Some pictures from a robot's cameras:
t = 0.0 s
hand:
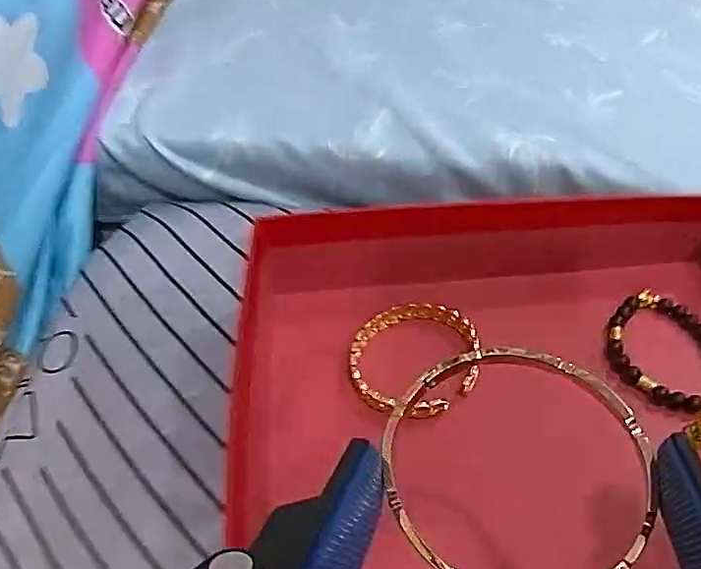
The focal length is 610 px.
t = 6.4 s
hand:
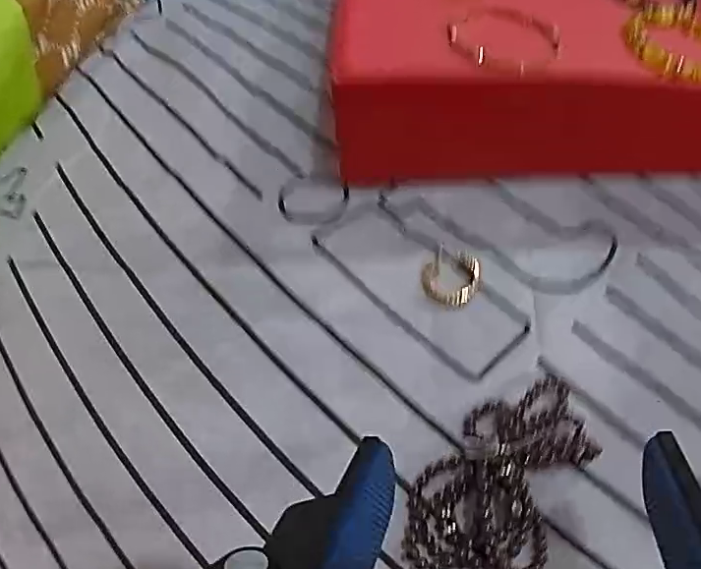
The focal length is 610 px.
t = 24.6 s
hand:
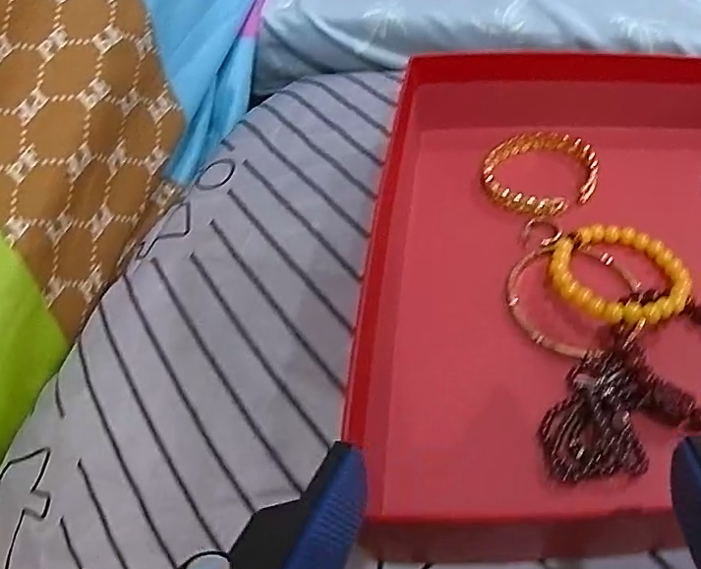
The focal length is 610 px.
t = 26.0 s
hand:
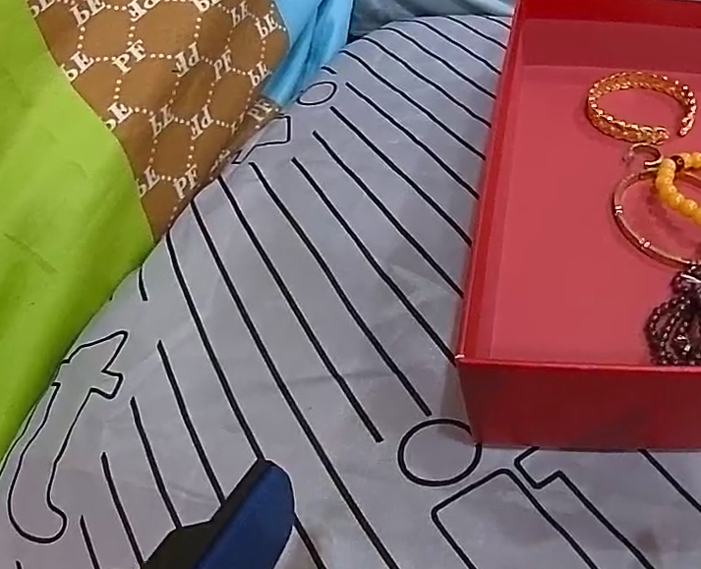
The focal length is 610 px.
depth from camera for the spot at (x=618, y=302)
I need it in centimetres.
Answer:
20.2 cm, roughly.
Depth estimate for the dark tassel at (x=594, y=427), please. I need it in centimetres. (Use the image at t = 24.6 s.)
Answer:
Approximately 18.9 cm.
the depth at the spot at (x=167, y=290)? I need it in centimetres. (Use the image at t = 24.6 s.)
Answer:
The depth is 28.6 cm.
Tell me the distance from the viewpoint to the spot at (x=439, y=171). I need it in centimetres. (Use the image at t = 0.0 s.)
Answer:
Somewhere near 31.6 cm.
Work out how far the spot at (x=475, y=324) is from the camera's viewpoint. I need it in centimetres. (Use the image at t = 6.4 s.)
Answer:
Roughly 18.4 cm.
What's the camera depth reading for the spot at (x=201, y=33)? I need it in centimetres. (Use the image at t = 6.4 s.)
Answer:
Roughly 30.1 cm.
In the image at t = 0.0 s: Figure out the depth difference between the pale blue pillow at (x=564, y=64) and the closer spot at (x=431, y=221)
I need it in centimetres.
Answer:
That's about 10.9 cm.
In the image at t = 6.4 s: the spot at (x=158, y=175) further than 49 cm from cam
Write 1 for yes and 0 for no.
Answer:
0
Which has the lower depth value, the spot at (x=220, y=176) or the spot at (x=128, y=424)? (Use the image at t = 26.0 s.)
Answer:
Closer: the spot at (x=128, y=424)
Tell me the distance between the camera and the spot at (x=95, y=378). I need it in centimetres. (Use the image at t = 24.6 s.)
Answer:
Estimated at 25.7 cm.
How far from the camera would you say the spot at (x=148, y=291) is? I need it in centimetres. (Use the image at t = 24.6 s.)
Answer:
28.9 cm, roughly.
